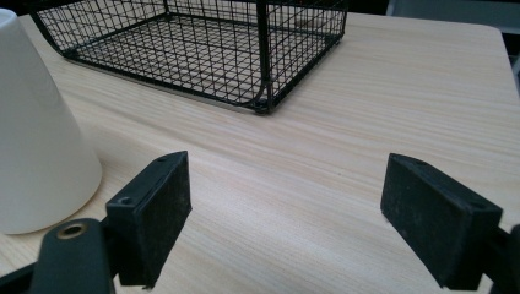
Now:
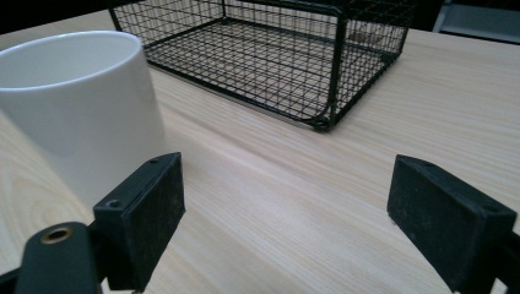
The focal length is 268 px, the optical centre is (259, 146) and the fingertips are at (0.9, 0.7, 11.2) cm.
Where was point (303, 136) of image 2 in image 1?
[244, 121]
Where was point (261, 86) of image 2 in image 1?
[200, 75]
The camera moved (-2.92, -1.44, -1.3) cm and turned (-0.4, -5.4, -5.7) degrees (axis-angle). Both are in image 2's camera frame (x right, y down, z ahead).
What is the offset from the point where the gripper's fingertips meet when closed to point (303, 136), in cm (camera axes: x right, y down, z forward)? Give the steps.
Match in image 1: (244, 121)
Lens distortion: small
Without the rotation = (244, 121) rotated by (0.4, 5.4, 5.7) degrees = (272, 119)
Disparity in x = 272 - 303 = -31 px
Pixels from centre = 272 - 259 = 13 px
Depth = (focal length × move right - pixels from centre × move ahead) / disparity = (268 × (-2.92) - 13 × (-1.3)) / (-31) = (-782.56 - (-16.9)) / (-31) = -765.66 / (-31) = 24.7 cm
Right of the camera = (x - centre x) × depth / focal length = (303 - 259) × 24.7 / 268 = 4.1 cm
Down from the camera = (y - centre y) × depth / focal length = (136 - 146) × 24.7 / 268 = -0.9 cm
Offset = (right, down, depth) - fingertips = (4.1, -0.9, 24.7) - (0.9, 0.7, 11.2) = (3.2, -1.6, 13.5) cm
Between the fingers? no
